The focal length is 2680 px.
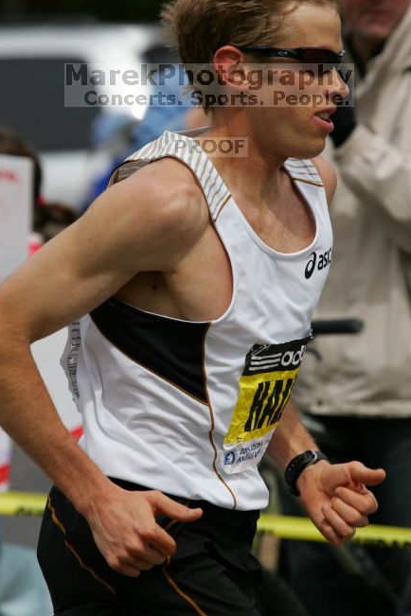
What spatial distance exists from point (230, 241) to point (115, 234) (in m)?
0.34

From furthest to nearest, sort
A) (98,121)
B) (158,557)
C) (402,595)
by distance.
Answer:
(98,121) → (402,595) → (158,557)

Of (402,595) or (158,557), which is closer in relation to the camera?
(158,557)

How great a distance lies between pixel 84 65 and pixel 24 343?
1459cm

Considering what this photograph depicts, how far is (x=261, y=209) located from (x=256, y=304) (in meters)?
0.34

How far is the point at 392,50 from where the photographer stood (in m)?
8.70

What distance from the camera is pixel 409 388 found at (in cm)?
852

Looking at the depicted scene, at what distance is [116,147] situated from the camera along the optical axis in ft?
51.5

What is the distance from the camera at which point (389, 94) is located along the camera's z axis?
8701 mm

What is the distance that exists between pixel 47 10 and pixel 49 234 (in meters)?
33.2

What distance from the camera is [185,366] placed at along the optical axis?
210 inches

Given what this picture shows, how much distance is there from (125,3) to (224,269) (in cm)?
3197

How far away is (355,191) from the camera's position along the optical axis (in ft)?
27.9

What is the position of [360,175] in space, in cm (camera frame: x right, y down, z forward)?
(49, -42, 842)

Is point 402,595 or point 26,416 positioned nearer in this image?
point 26,416

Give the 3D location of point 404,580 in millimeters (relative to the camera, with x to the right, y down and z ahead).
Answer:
(642, 878, 8633)

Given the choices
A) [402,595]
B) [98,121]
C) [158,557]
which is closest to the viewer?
[158,557]

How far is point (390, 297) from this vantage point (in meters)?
8.64

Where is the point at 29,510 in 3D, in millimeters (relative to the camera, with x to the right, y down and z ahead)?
(-518, 598, 7908)

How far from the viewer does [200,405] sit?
538 cm

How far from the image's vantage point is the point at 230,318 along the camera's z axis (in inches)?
209

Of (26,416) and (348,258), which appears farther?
(348,258)

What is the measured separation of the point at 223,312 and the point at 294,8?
2.26ft
